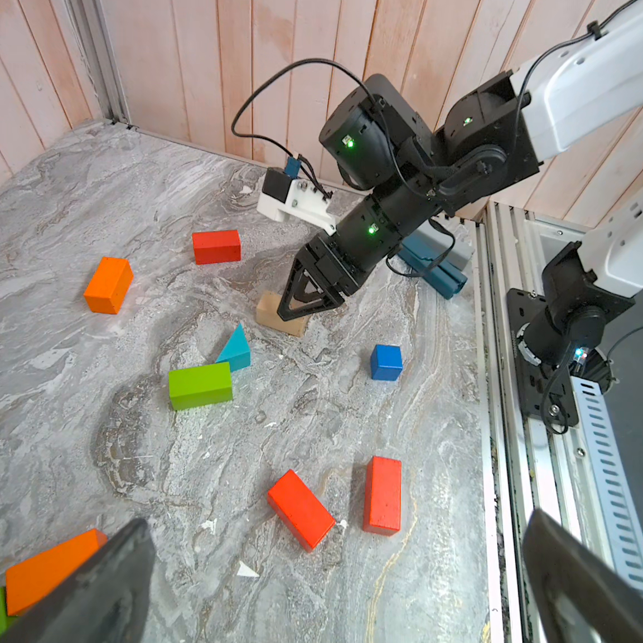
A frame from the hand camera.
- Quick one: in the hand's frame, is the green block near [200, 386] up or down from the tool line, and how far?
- Down 14.1cm
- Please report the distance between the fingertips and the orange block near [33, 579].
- 31.0cm
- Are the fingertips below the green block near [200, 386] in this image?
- Yes
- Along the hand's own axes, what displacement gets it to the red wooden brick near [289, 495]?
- Left 4.3cm, then down 19.6cm, then forward 16.8cm
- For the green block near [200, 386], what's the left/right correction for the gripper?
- Left 13.7cm
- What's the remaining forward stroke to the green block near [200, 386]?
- 24.4cm
